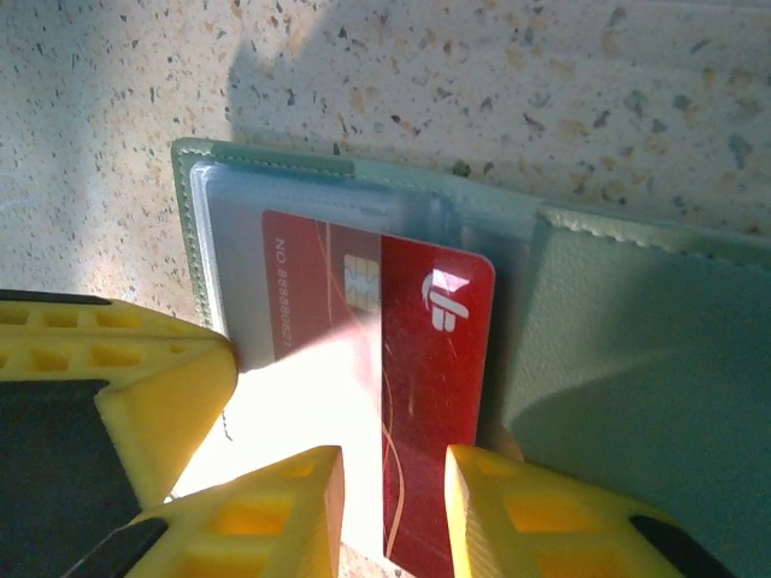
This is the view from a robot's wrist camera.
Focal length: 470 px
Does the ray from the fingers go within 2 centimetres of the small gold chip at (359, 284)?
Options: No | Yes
No
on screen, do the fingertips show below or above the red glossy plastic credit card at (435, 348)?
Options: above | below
below
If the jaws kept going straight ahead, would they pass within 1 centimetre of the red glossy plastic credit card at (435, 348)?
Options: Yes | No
No
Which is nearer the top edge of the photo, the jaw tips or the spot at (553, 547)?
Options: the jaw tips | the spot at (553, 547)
the jaw tips
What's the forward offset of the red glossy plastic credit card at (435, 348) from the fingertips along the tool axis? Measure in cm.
0.5 centimetres.
